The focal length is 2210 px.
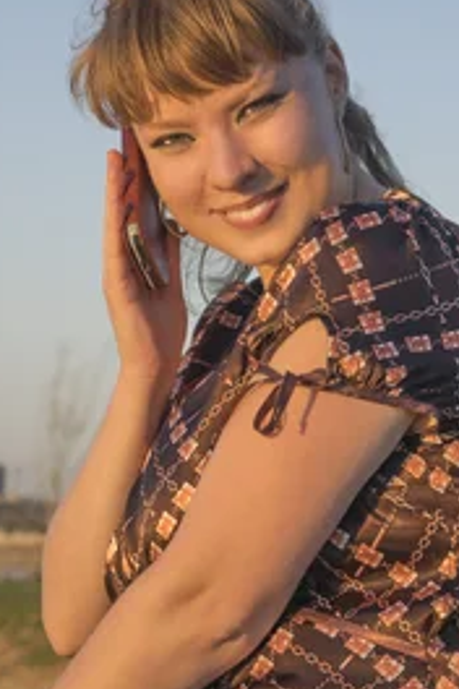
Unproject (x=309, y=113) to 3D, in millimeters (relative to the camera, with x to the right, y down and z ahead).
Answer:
(92, -267, 2568)

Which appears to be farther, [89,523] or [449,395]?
[89,523]

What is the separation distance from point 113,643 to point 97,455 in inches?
23.8

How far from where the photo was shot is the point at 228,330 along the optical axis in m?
2.89

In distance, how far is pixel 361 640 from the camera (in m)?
2.34

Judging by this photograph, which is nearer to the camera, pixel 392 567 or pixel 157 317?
pixel 392 567

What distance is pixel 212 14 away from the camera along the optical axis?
2494 millimetres

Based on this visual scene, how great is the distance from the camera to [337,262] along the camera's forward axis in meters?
2.38

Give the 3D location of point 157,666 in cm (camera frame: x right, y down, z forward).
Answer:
(-7, 33, 228)

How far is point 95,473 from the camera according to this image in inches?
112

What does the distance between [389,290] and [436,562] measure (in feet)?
0.97

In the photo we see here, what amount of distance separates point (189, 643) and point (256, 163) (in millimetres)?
596

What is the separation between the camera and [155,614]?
227cm

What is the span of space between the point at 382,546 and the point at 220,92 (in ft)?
1.85

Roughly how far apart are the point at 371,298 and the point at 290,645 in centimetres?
38

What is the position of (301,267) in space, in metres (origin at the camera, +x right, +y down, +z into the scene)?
(0.08, -0.08, 2.41)

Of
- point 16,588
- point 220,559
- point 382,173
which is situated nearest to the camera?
point 220,559

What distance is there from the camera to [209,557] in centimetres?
225

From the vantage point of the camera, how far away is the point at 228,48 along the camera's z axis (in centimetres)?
250

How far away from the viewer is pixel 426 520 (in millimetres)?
2356

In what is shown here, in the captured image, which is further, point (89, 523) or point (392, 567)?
point (89, 523)

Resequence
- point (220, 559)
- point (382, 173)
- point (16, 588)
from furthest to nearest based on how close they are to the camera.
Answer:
point (16, 588) > point (382, 173) > point (220, 559)

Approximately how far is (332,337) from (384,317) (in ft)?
0.20
